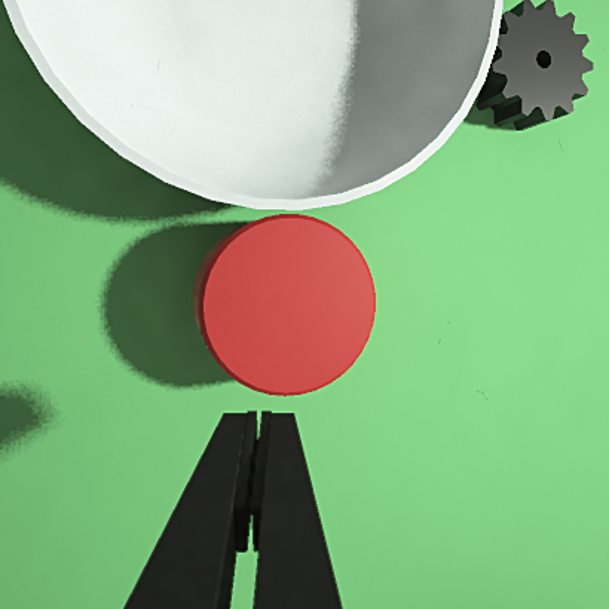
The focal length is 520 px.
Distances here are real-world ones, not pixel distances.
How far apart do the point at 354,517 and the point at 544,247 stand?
5.39 inches

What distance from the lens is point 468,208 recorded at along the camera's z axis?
21.1cm

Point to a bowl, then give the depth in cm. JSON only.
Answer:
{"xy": [253, 6], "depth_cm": 17.8}

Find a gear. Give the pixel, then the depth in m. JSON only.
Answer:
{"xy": [535, 67], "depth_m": 0.194}

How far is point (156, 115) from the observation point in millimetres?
165

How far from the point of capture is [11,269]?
0.556 feet

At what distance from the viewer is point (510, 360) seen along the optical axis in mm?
222

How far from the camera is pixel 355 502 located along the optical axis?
20.9 cm

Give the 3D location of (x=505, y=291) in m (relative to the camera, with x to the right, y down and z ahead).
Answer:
(0.085, -0.006, 0.219)

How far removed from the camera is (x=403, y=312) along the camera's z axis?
20.8 centimetres

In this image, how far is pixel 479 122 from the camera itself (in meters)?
0.209

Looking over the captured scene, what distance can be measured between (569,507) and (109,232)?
0.224m

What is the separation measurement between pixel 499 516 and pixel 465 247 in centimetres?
11.5

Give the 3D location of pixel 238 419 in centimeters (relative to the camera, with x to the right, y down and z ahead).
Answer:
(-1.5, 2.6, 12.1)

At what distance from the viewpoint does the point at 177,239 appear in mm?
182

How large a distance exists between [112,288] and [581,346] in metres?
0.197

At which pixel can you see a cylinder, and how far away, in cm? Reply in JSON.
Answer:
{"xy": [284, 303], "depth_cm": 16.1}
